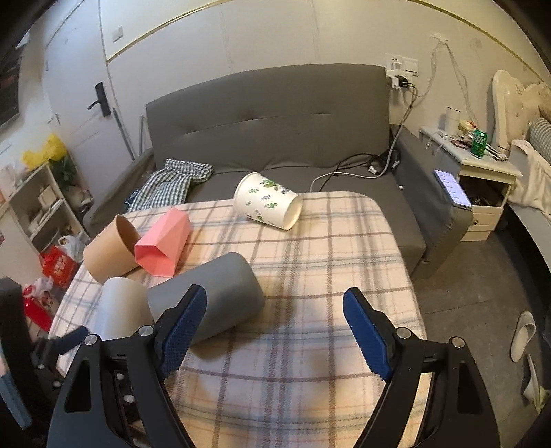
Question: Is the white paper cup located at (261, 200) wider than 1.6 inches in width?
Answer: yes

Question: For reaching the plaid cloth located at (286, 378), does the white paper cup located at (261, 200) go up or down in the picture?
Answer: down

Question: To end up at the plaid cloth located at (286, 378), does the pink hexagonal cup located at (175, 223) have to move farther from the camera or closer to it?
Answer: closer

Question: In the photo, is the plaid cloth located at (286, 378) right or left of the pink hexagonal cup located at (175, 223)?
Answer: right

